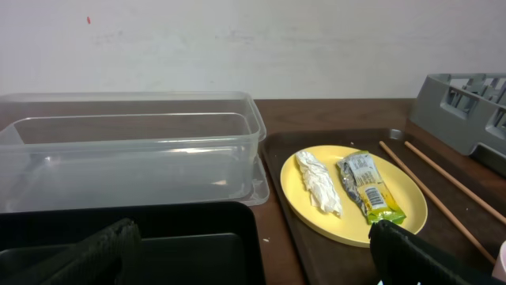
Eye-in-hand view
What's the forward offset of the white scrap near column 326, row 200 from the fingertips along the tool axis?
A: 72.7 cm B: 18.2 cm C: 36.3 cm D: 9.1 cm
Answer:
B
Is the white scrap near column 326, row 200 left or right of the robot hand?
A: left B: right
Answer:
B
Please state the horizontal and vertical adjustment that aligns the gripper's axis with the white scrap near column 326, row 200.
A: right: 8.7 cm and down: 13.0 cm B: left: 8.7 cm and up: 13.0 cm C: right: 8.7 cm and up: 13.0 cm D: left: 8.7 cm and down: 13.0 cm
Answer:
A
